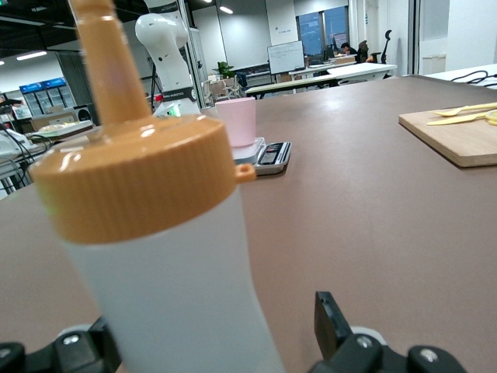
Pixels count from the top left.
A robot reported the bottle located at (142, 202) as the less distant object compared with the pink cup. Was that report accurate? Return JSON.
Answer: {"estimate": "yes"}
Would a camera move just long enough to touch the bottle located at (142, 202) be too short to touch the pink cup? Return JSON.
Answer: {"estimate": "yes"}
